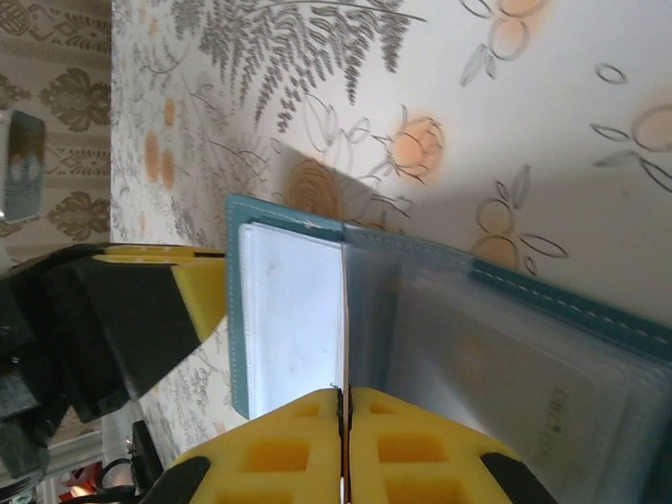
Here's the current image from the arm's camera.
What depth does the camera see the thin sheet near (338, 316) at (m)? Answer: roughly 0.128m
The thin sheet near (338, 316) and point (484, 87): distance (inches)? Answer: roughly 3.0in
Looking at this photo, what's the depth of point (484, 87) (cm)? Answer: roughly 10.0cm
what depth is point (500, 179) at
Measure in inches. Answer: roughly 3.9in
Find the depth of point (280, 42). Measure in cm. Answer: roughly 16.7cm
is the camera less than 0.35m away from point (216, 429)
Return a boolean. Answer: true
